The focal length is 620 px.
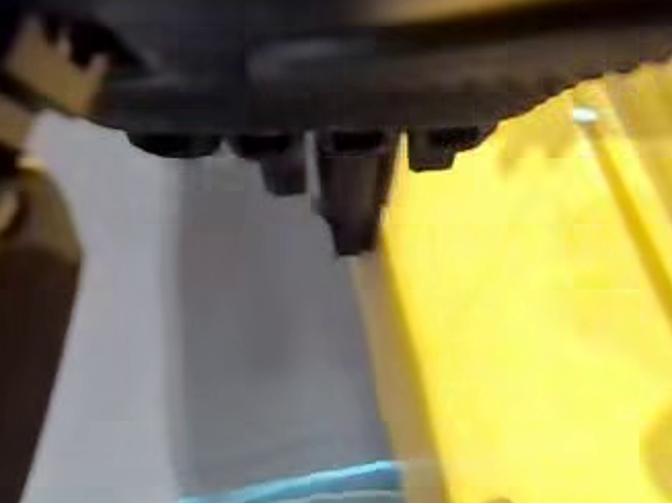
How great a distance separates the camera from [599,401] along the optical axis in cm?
21.0

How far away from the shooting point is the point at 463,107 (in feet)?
0.245

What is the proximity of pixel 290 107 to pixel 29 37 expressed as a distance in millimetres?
29

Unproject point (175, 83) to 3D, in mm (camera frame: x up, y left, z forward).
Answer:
(17, 17, 63)

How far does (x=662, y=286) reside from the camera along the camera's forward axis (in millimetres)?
180

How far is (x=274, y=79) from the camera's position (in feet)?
0.205

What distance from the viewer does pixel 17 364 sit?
0.195 feet

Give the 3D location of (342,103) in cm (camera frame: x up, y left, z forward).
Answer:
(1.6, -0.1, 7.0)

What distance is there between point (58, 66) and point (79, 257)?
0.023 metres

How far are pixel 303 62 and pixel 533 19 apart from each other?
20 millimetres

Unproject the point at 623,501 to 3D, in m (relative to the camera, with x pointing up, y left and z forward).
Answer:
(-0.077, -0.086, 0.199)

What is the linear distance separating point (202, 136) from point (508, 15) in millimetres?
52

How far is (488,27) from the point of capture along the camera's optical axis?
57 mm

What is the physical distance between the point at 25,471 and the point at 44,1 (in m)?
0.054

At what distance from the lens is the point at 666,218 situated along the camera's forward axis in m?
0.179

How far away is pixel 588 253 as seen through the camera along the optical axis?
21.3 cm

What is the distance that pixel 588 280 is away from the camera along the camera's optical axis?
0.213 m
